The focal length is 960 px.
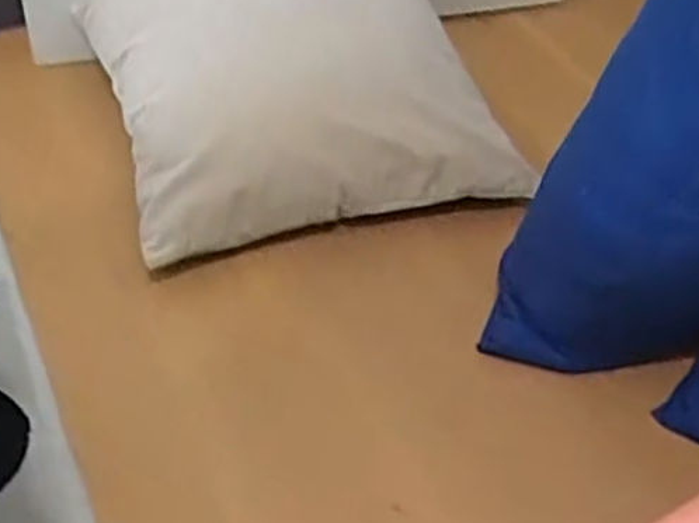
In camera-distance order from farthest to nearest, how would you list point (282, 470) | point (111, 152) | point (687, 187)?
point (111, 152)
point (282, 470)
point (687, 187)

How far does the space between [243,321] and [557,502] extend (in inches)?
13.06

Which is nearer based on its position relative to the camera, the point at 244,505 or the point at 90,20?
the point at 244,505

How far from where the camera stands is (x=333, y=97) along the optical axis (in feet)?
3.420

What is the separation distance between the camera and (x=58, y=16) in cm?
124.1

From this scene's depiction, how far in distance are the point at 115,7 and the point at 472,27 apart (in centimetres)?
51.3

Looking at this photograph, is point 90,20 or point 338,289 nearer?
point 338,289

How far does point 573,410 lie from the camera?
948 mm

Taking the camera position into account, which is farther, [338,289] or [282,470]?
[338,289]

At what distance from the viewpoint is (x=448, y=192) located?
1106 mm

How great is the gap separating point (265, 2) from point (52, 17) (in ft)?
1.225

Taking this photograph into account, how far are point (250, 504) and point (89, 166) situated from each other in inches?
21.00

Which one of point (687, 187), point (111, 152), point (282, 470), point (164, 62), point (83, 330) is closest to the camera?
point (687, 187)

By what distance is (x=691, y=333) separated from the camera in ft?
3.046

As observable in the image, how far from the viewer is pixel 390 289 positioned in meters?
1.026

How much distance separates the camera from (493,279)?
1075 millimetres

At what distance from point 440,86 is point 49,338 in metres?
0.525

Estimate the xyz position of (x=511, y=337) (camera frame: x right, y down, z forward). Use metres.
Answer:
(0.162, 0.076, 0.980)

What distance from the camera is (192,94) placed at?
101.8cm

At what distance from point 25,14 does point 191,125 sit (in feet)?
1.271

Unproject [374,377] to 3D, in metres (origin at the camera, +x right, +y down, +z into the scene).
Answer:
(0.023, 0.112, 0.930)

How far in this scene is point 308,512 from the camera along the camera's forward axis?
2.743ft

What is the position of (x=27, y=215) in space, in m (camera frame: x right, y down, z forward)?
(-0.398, -0.057, 1.159)
